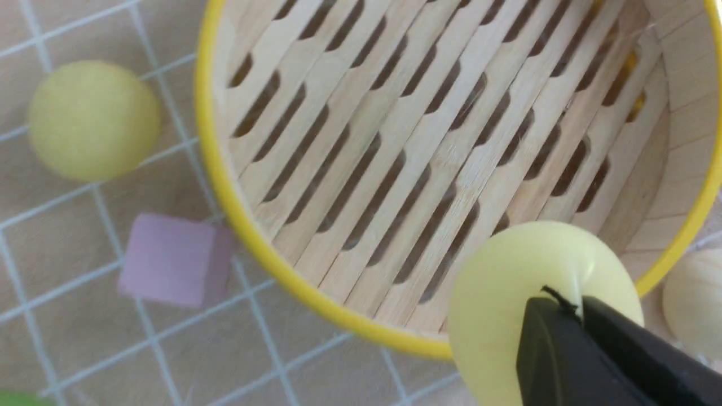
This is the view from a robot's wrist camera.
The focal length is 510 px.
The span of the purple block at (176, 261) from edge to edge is 45 mm.
